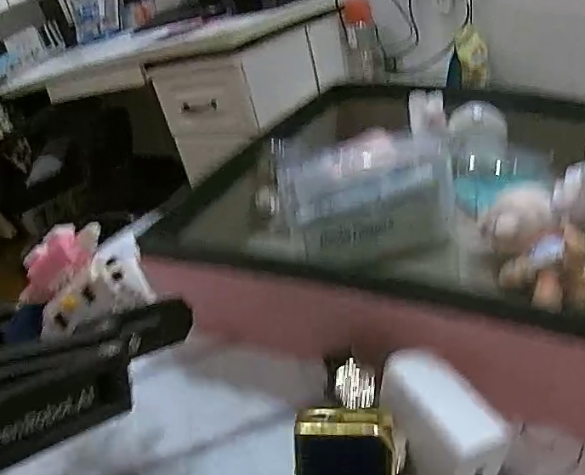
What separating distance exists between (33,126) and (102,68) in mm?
480

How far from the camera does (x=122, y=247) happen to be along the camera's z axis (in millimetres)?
383

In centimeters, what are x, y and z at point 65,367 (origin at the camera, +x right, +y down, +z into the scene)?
(-5.9, 3.0, 12.3)

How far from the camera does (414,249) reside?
282 mm

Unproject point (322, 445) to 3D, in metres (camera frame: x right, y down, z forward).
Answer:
(0.006, 0.040, 0.096)

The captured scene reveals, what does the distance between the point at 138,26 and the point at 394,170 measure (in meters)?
1.803

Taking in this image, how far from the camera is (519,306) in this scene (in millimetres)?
168

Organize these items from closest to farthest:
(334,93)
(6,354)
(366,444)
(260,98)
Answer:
(366,444) < (6,354) < (334,93) < (260,98)

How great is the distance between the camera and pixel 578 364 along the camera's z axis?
161 millimetres

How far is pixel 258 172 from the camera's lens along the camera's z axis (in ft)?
1.151

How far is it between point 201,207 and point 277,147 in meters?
0.081

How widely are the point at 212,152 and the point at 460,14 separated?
73.8 centimetres

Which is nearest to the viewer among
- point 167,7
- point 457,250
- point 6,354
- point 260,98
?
point 6,354

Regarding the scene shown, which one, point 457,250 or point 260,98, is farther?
point 260,98

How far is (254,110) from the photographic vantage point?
1.182 meters

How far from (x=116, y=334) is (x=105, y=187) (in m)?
1.922

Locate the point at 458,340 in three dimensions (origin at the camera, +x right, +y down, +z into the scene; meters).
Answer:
(0.062, 0.037, 0.186)

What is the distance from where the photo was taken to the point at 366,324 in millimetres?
209

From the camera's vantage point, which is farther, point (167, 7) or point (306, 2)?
point (167, 7)

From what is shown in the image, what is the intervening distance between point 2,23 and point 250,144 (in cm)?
239.2

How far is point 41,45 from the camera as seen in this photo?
2.201 m

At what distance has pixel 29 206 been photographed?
1.735 meters

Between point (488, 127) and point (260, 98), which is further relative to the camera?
point (260, 98)
